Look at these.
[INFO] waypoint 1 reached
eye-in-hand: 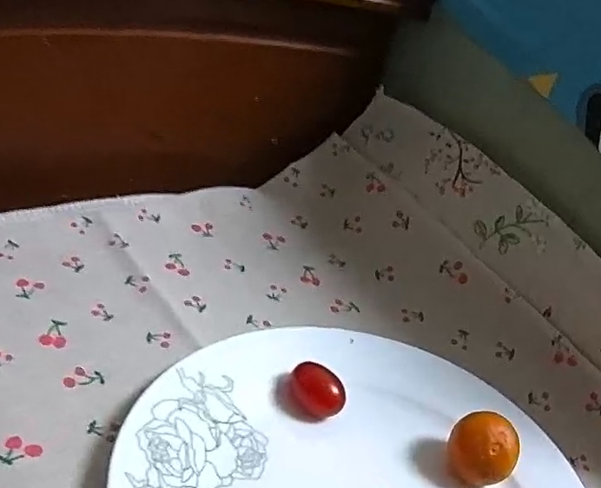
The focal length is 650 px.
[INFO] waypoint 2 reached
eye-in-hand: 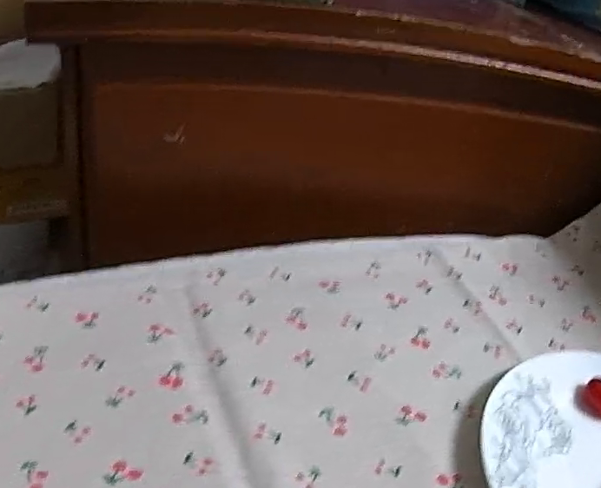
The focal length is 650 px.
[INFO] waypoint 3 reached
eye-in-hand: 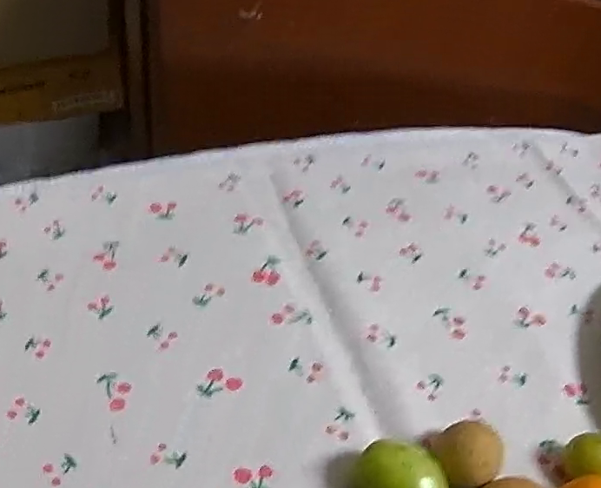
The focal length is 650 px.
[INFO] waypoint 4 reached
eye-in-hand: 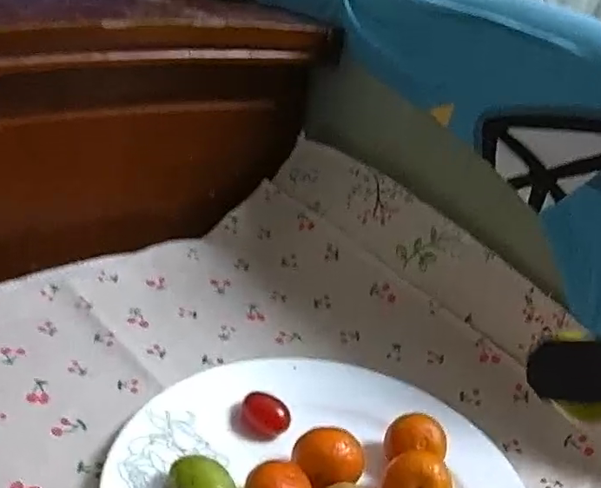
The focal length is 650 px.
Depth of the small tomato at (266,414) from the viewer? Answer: ~12.1 in
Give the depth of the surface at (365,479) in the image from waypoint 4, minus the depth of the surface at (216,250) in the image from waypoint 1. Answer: -2.7 in
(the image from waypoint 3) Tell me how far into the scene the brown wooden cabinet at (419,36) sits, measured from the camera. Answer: ~15.9 in
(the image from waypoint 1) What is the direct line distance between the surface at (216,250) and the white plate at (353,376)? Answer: ~4.6 in
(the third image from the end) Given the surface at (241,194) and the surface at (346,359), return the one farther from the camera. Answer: the surface at (241,194)
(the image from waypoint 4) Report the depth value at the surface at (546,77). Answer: ~13.3 in
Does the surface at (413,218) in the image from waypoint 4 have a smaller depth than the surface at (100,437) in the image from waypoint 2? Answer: no
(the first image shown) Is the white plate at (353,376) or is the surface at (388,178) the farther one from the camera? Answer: the surface at (388,178)
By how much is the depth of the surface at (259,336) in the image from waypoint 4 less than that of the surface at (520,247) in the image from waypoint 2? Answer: 3.8 in
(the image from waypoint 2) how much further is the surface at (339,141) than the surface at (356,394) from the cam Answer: ~4.5 in
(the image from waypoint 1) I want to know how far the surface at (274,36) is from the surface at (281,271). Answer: ~5.9 in
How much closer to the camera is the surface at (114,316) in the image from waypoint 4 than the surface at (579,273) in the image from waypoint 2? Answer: 4.4 in
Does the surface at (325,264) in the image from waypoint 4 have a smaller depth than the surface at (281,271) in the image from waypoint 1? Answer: no
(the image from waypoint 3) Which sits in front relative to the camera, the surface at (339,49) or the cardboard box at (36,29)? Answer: the surface at (339,49)
